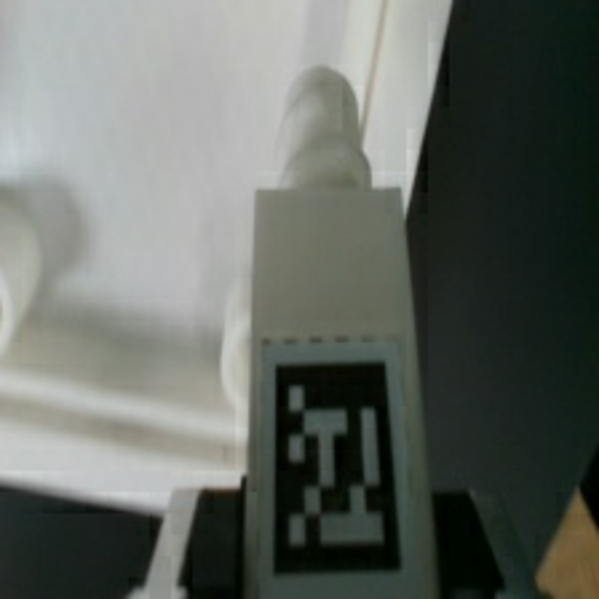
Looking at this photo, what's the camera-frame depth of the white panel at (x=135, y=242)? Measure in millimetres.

Close to 192 millimetres.

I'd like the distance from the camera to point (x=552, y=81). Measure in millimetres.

About 182 millimetres from the camera.

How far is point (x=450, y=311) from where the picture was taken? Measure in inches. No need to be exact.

It's about 8 inches away.

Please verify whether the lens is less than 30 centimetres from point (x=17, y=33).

yep

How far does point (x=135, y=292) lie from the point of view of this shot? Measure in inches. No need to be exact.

Roughly 8 inches from the viewpoint.

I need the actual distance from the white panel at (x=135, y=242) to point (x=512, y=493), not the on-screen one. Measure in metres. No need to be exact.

About 0.22 metres apart.

